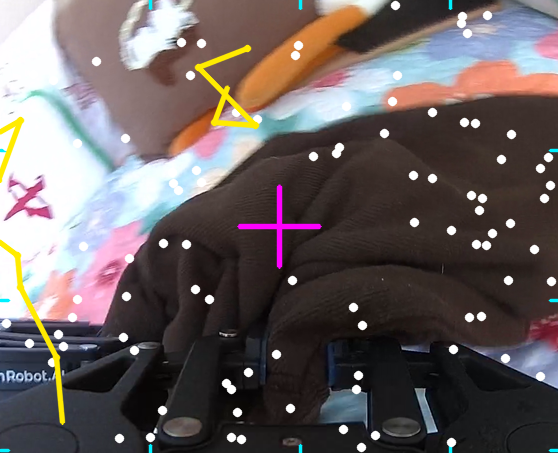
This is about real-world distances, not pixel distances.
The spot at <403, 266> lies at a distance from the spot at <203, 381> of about 0.067 meters.
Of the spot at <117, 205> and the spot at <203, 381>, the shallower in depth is the spot at <203, 381>.
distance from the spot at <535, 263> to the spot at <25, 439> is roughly 0.149 meters
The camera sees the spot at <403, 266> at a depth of 0.106 meters.
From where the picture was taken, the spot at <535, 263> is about 0.106 meters away.
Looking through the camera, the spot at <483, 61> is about 0.278 meters away.
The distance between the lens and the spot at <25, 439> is 0.044 meters.
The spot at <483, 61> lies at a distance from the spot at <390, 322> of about 0.302 meters.
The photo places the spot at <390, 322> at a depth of 0.093 meters.
